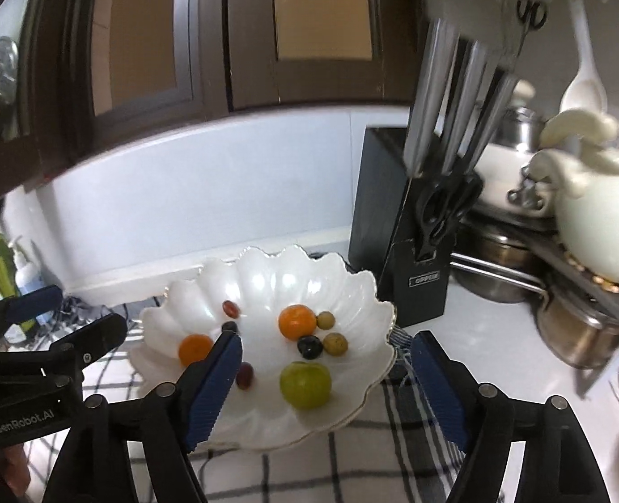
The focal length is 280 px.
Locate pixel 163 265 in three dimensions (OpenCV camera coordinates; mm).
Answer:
(-240, 22, 408)

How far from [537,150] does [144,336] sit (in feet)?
1.694

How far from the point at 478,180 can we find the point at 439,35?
0.133 meters

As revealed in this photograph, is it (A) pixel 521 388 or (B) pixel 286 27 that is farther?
(B) pixel 286 27

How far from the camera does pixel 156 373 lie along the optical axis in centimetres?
23.3

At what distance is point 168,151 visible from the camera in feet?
1.101

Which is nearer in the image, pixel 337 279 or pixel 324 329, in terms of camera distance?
pixel 324 329

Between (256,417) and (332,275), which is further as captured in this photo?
(332,275)

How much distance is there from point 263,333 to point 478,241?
30.8 cm

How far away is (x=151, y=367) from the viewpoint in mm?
234

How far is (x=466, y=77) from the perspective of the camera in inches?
5.98

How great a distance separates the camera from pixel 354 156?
401 mm

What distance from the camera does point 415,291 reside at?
0.987 ft

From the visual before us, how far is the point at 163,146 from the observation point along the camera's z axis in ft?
1.084

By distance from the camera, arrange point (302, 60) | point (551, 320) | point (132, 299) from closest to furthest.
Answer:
1. point (551, 320)
2. point (302, 60)
3. point (132, 299)

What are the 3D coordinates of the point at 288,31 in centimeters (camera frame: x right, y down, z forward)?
(-4.1, -36.1, 34.5)

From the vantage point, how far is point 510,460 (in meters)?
0.145

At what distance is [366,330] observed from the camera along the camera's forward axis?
0.904 feet

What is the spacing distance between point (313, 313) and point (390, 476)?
7.78 inches

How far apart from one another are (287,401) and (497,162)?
1.209 feet

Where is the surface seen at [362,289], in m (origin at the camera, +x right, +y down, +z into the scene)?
(0.060, 0.044, 0.312)

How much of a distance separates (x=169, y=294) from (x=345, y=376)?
0.235m

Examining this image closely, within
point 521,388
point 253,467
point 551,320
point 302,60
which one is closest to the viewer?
point 253,467
